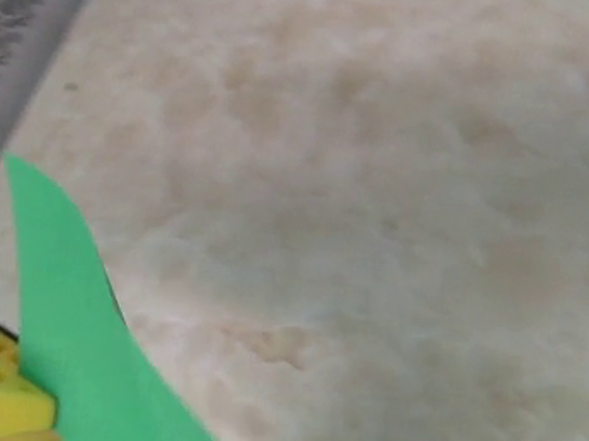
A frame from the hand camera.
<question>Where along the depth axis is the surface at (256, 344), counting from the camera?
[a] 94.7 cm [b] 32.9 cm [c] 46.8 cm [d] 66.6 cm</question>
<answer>c</answer>
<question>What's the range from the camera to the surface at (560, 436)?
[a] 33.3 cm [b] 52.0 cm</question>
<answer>a</answer>
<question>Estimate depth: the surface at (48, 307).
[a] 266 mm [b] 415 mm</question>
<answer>a</answer>
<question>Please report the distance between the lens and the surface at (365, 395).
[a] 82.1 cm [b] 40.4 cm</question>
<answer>b</answer>
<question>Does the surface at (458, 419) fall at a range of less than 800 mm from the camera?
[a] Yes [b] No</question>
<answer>a</answer>
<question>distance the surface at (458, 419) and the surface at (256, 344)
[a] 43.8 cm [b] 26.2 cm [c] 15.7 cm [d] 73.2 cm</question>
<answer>c</answer>
